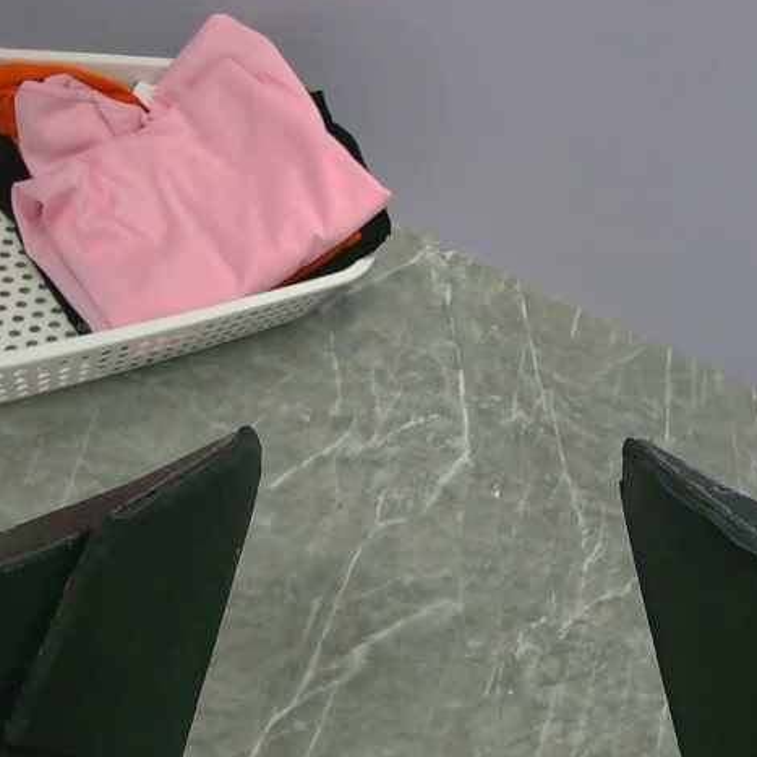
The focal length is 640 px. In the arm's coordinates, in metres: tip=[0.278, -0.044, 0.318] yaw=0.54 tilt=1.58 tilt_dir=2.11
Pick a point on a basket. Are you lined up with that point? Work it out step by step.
Basket: at (13, 360)
Where the gripper would land if lowered vertically: (173, 703)
Offset right in the image ≈ -0.136 m
Offset up in the image ≈ 0.128 m
Image right, in the arm's axes = (cos(yaw), sin(yaw)) = (cos(0.54), sin(0.54)) = (0.858, 0.514)
Image up, in the arm's axes = (-sin(yaw), cos(yaw)) = (-0.514, 0.858)
Move = offset right × image right + offset up × image up = -0.136 × (0.858, 0.514) + 0.128 × (-0.514, 0.858) = (-0.182, 0.040) m
Target = tip + move = (0.278, -0.044) + (-0.182, 0.040) = (0.096, -0.004) m
Length of the move = √((-0.182)² + 0.040²) = 0.186 m
Lined up (within 0.02 m)? 0.186 ≥ 0.02, so no
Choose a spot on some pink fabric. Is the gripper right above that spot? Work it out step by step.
Pink fabric: at (185, 206)
Where the gripper would land if lowered vertically: (173, 703)
Offset right in the image ≈ -0.096 m
Offset up in the image ≈ 0.312 m
Image right, in the arm's axes = (cos(yaw), sin(yaw)) = (cos(0.54), sin(0.54)) = (0.858, 0.514)
Image up, in the arm's axes = (-sin(yaw), cos(yaw)) = (-0.514, 0.858)
Move = offset right × image right + offset up × image up = -0.096 × (0.858, 0.514) + 0.312 × (-0.514, 0.858) = (-0.243, 0.218) m
Target = tip + move = (0.278, -0.044) + (-0.243, 0.218) = (0.035, 0.174) m
Length of the move = √((-0.243)² + 0.218²) = 0.326 m
Lined up (within 0.02 m)? 0.326 ≥ 0.02, so no
